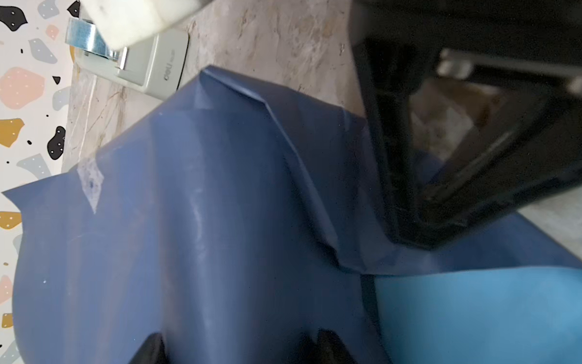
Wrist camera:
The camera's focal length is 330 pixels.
From the lens, pixel 63,245 is about 149 mm away.
From the lens, pixel 78,109 is about 404 mm away.
From the lens, pixel 182,65 is about 234 mm away.
